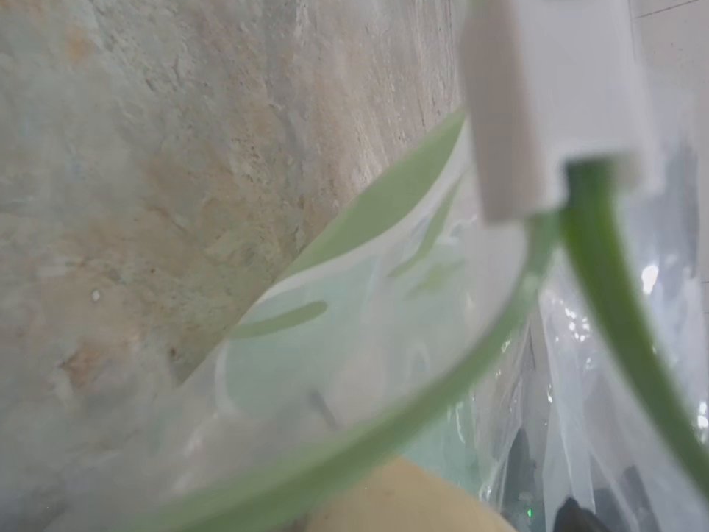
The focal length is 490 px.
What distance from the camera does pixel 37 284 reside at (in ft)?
0.28

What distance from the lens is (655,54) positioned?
51.0 cm

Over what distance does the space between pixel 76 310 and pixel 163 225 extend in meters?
0.03

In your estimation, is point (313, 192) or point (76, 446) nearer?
point (76, 446)

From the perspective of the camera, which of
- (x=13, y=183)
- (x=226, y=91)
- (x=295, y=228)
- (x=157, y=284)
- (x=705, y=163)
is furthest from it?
(x=705, y=163)

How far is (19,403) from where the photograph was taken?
8.1cm

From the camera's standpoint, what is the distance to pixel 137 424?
9.8 cm

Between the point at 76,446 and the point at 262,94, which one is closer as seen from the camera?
the point at 76,446

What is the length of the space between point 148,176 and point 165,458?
0.05 m

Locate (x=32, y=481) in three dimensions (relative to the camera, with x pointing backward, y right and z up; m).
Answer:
(-0.081, -0.050, -0.031)

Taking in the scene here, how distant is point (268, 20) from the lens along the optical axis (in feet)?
0.50

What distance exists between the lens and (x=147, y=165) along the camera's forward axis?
107 millimetres

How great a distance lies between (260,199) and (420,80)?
176mm

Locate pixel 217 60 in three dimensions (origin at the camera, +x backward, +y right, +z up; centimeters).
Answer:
(-12.9, -3.6, 5.1)

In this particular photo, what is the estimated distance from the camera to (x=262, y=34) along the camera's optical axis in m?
0.15

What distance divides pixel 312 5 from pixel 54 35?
10.8 centimetres

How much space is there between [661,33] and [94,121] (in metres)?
0.59

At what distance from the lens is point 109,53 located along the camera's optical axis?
100 mm

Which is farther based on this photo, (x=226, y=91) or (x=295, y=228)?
(x=295, y=228)

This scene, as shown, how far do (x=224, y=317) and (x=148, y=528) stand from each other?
44 millimetres

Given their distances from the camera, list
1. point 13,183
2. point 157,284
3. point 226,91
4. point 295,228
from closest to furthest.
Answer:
point 13,183 < point 157,284 < point 226,91 < point 295,228

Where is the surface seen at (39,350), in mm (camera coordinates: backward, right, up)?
(-84, -51, -13)

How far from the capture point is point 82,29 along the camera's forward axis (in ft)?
0.31
